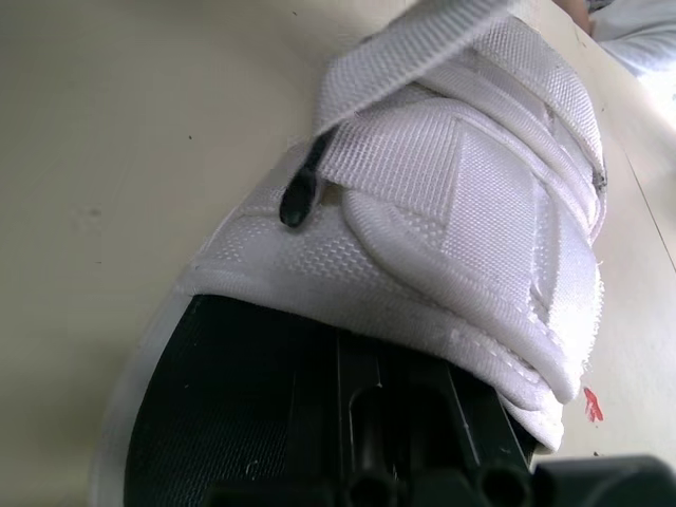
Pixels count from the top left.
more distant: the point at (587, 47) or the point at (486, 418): the point at (587, 47)
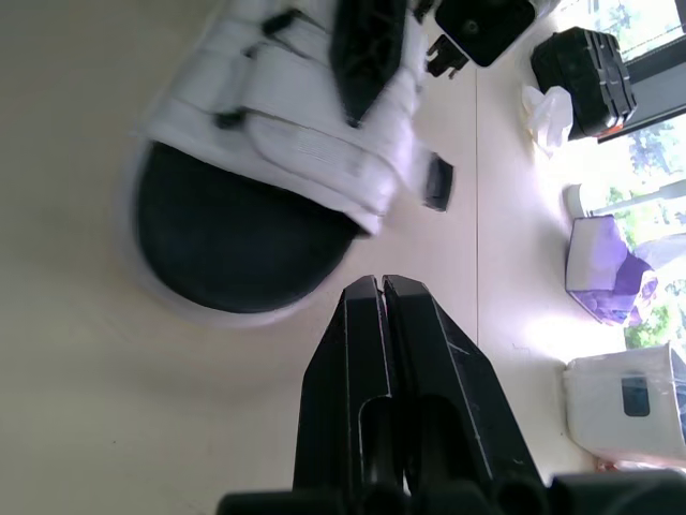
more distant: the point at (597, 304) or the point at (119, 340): the point at (597, 304)
